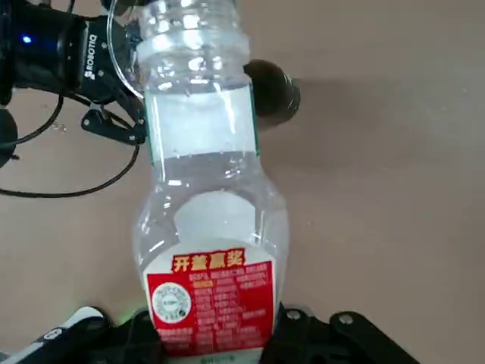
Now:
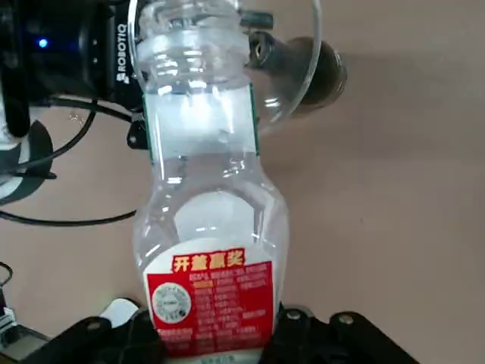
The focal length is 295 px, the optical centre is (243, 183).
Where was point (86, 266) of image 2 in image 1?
[53, 273]
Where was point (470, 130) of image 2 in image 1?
[399, 146]
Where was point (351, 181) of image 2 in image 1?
[304, 189]
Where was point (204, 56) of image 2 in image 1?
moved
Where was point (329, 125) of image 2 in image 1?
[286, 139]
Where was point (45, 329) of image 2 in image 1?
out of view
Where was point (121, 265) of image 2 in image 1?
[89, 271]
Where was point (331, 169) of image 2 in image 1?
[287, 178]
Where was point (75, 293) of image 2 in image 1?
[38, 303]
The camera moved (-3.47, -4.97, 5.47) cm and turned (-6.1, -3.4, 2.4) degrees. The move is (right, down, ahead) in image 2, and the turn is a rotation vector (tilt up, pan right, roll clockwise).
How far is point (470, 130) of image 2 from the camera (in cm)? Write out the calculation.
Same point in image 1: (399, 146)
Lens distortion: small
Corrected for the turn = (399, 146) rotated by (6.1, 3.4, -2.4) degrees = (423, 104)
Shift in x = 423 − 470 = -47 px
Pixels from centre = 423 − 243 = 180 px
Depth = (focal length × move right − pixels from centre × move ahead) ÷ shift = (295 × (-3.47) − 180 × 5.47) ÷ (-47) = (-1023.65 − 984.6) ÷ (-47) = -2008.25 ÷ (-47) = 42.7 cm
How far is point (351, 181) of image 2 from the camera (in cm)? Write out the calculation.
Same point in image 1: (304, 189)
Lens distortion: small
Corrected for the turn = (304, 189) rotated by (6.1, 3.4, -2.4) degrees = (322, 154)
Shift in x = 322 − 351 = -29 px
Pixels from centre = 322 − 243 = 79 px
Depth = (focal length × move right − pixels from centre × move ahead) ÷ shift = (295 × (-3.47) − 79 × 5.47) ÷ (-29) = (-1023.65 − 432.13) ÷ (-29) = -1455.78 ÷ (-29) = 50.2 cm
